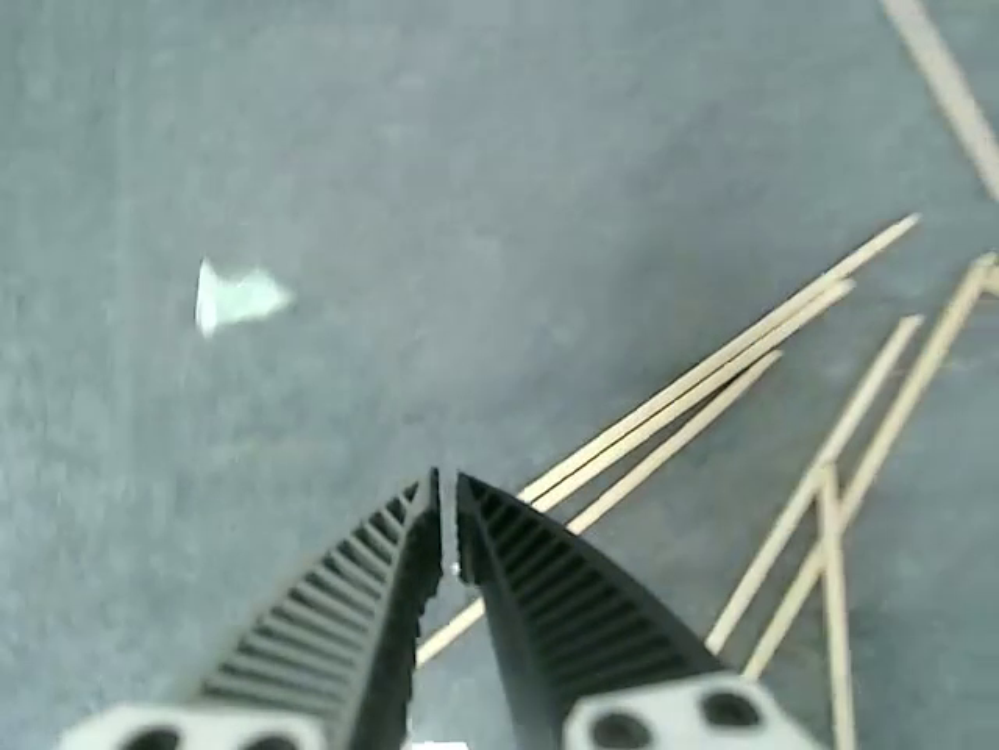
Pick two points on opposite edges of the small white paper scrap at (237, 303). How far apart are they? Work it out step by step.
Actual size ≈ 2.9 cm
Opposite edges: (196, 296), (278, 311)
Apparent size = √((278 - 196)² + (311 - 296)²) = 83 px
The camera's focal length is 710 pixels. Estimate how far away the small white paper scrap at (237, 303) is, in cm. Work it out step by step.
Depth = focal length × actual size / apparent size = 710 × 2.9 / 83 = 24.8 cm
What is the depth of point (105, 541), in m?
0.255
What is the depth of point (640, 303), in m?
0.253
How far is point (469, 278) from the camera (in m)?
0.251
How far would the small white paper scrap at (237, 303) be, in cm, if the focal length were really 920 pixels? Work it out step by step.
Depth = focal length × actual size / apparent size = 920 × 2.9 / 83 = 32.1 cm
